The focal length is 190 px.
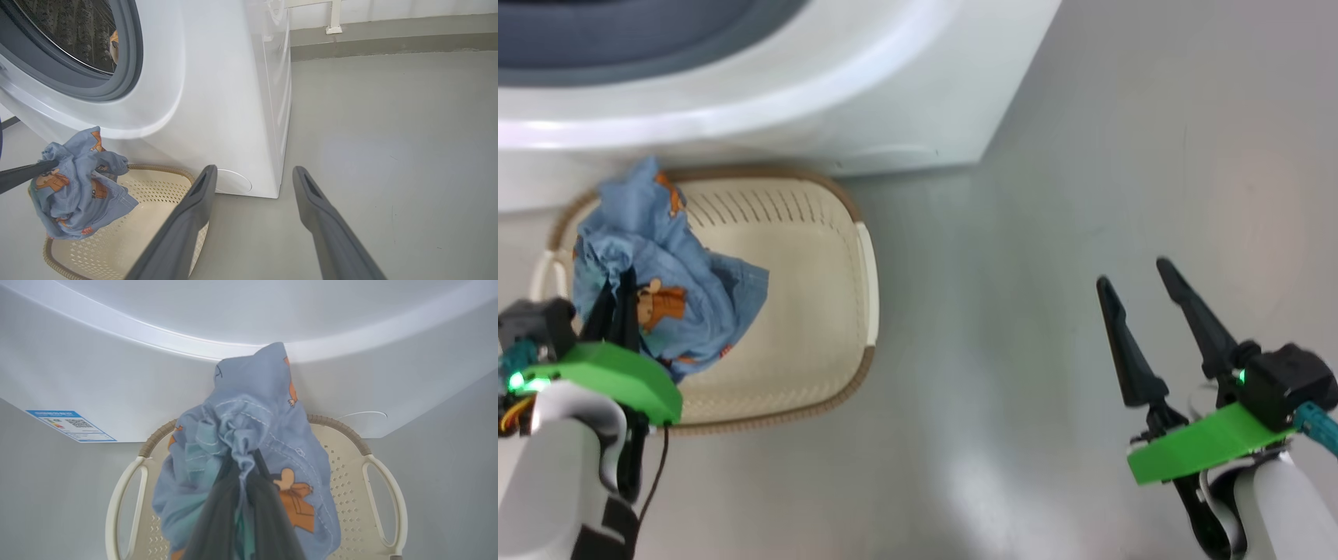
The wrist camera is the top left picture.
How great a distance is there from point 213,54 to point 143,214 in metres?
0.48

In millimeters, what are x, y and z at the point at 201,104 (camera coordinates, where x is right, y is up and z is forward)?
(-66, 48, 265)

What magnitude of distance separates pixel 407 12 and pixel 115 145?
3.854 feet

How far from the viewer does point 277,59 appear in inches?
12.86

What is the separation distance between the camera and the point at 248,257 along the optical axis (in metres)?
0.38

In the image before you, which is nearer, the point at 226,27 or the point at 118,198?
the point at 226,27

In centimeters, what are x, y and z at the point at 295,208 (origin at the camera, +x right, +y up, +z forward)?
(10.5, -15.8, 42.8)

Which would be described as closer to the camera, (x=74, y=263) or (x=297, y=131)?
(x=74, y=263)

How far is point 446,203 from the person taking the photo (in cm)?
36.4

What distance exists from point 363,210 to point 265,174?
22.5cm

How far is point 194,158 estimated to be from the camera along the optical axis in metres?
0.37

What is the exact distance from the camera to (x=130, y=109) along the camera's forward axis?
334 millimetres

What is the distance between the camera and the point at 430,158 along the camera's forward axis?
1.429 ft

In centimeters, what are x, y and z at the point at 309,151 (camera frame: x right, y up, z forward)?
(16.7, -3.7, 52.3)

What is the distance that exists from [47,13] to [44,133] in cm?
26.9

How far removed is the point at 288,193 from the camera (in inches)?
17.82

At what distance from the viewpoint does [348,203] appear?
1.343 feet

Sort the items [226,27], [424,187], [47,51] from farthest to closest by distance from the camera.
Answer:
[424,187] → [47,51] → [226,27]

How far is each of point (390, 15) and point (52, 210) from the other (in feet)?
4.02

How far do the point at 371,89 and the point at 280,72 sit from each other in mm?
455

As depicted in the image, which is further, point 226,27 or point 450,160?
point 450,160

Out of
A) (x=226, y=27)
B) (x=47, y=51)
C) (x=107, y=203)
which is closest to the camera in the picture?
(x=226, y=27)

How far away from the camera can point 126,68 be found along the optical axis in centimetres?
26.6
